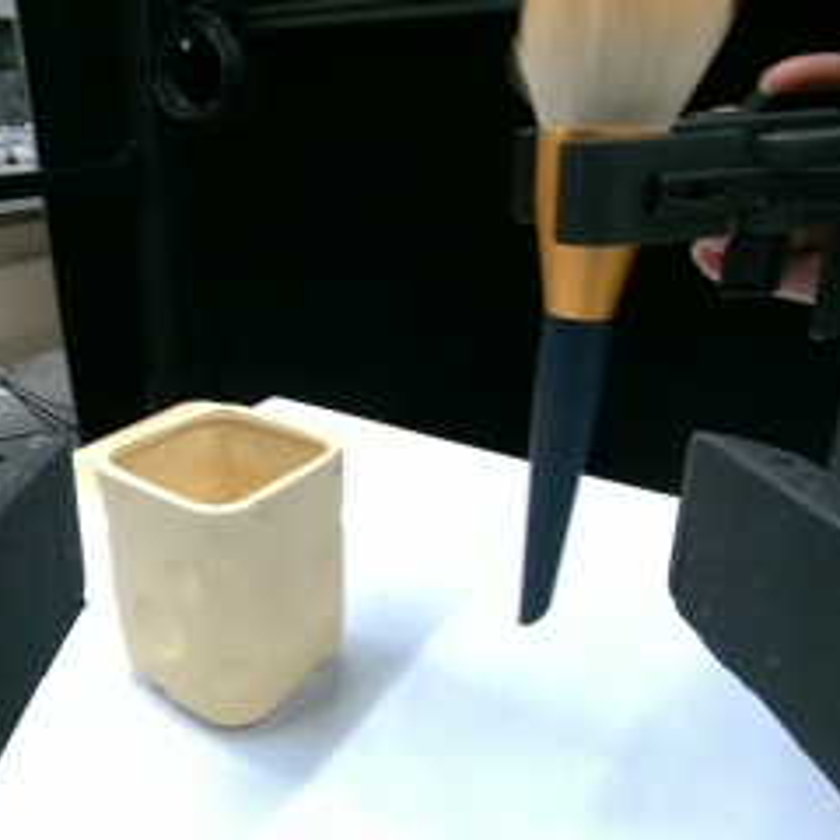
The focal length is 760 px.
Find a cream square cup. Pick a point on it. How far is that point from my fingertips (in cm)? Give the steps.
Where the fingertips would meet: pixel (383, 470), depth ≈ 11.4 cm
Cream square cup: pixel (222, 481), depth ≈ 37.0 cm
Ahead = object depth − fingertip depth = 37.0 − 11.4 = 25.6 cm
Right of the fingertips ≈ -5.6 cm
Down from the fingertips ≈ 2.2 cm
Straight-line distance = √(ahead² + right² + down²) = √(25.6² + (-5.6)² + 2.2²) = 26.3 cm
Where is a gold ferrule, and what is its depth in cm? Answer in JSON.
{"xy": [582, 271], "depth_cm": 18.3}
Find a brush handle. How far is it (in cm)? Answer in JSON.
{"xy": [572, 341], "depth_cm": 19.5}
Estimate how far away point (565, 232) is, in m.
0.175
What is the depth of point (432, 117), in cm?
108.6
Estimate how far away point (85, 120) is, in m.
1.281
